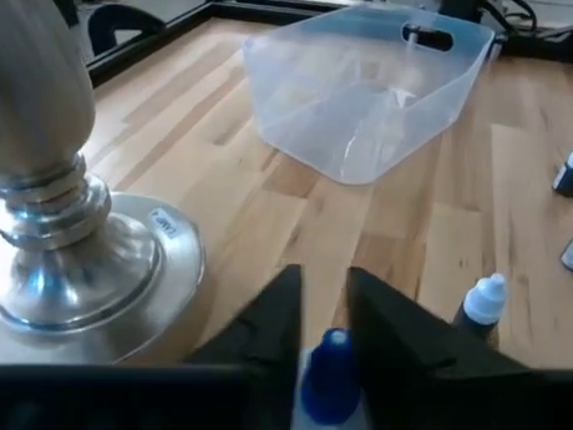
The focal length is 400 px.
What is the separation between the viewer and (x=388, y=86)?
0.465 metres

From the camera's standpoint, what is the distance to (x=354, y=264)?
0.856 feet

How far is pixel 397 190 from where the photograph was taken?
1.046 feet

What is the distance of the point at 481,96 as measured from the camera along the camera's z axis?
0.446m

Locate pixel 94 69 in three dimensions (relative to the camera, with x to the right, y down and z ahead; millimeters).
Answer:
(-214, -162, 450)

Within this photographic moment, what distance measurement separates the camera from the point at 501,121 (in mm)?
404

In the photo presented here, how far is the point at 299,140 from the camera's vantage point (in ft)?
1.102

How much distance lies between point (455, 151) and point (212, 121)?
9.13 inches

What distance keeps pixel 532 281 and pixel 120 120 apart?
14.92 inches

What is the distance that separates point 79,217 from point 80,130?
43mm

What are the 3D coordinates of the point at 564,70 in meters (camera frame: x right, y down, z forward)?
(0.358, -0.186, 0.508)

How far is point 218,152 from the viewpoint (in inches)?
14.09

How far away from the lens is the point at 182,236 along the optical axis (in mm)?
232

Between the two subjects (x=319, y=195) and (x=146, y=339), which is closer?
(x=146, y=339)

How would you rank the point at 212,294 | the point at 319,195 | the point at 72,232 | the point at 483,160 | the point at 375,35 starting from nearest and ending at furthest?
the point at 72,232
the point at 212,294
the point at 319,195
the point at 483,160
the point at 375,35

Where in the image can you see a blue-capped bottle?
(326, 362)

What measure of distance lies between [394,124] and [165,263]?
0.189 meters

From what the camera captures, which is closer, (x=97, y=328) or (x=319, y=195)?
(x=97, y=328)
